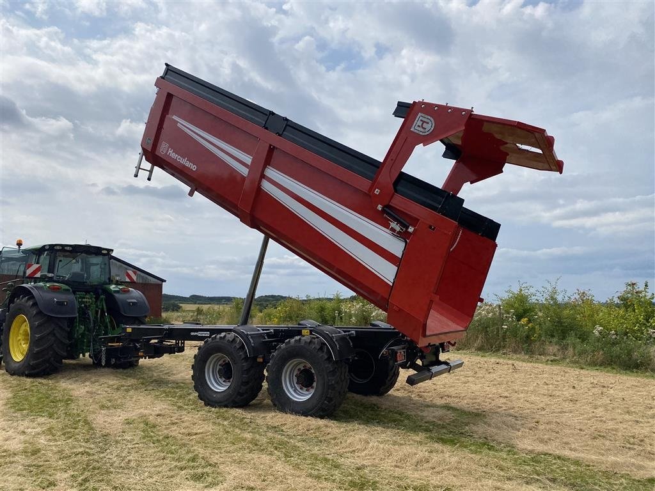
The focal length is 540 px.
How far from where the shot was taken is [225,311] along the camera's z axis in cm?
1822

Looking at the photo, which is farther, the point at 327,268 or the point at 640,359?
the point at 640,359

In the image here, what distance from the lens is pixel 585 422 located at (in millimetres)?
6297

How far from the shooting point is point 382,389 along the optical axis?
727 centimetres

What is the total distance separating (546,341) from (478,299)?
21.6 feet

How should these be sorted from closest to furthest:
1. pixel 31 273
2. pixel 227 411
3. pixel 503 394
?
pixel 227 411 → pixel 503 394 → pixel 31 273

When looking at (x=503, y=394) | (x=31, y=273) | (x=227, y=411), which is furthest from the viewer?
(x=31, y=273)

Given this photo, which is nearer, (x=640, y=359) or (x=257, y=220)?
(x=257, y=220)

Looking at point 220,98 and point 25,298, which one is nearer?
point 220,98

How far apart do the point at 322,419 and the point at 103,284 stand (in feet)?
18.7

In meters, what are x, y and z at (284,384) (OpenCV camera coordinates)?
(-0.48, 1.57, 6.13)

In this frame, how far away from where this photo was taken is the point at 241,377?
627cm

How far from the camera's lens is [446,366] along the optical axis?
22.3 ft

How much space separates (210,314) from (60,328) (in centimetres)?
1084

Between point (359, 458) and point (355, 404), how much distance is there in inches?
88.7

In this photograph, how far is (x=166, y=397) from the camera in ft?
23.0

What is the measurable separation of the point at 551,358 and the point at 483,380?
334 centimetres

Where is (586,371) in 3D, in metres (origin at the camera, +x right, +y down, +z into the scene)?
(4.77, 2.32, 9.99)

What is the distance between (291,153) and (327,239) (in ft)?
3.66

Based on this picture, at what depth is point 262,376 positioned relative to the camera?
21.3 feet

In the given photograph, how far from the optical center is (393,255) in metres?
5.79

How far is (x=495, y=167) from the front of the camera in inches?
257

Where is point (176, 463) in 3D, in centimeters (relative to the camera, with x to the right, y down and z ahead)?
(-121, 175, 435)
